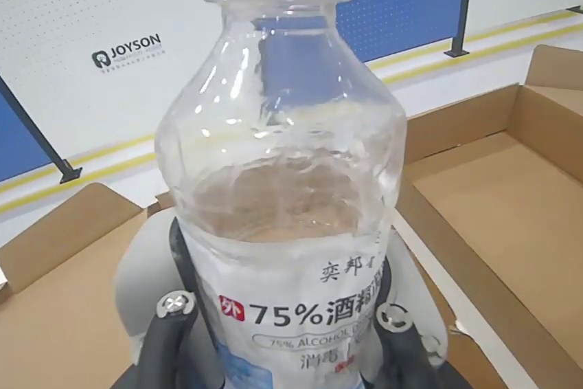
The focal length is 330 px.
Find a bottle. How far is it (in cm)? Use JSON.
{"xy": [280, 150], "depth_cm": 6.9}
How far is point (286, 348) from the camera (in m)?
0.091
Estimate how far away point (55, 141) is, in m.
2.114
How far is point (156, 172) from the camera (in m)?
2.028
